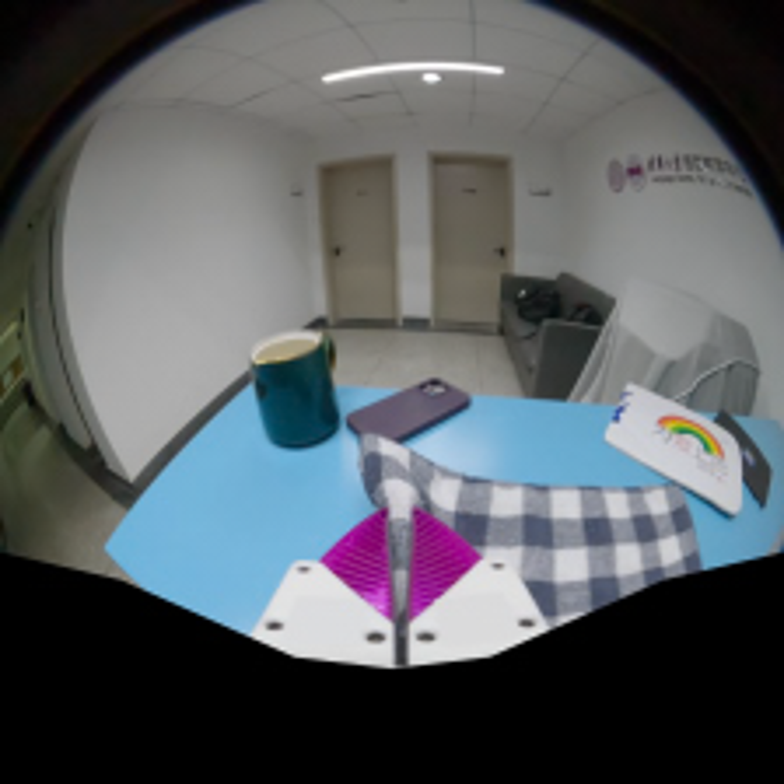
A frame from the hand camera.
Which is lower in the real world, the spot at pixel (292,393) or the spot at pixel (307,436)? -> The spot at pixel (307,436).
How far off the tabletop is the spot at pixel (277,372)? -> 10.4 cm.
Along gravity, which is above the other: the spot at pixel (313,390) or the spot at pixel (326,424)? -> The spot at pixel (313,390).
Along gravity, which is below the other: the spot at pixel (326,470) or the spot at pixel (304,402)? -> The spot at pixel (326,470).
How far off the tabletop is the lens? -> 23.2 cm.
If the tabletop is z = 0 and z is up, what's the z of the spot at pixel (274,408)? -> 5.9 cm.
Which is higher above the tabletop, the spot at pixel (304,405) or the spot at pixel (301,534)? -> The spot at pixel (304,405).
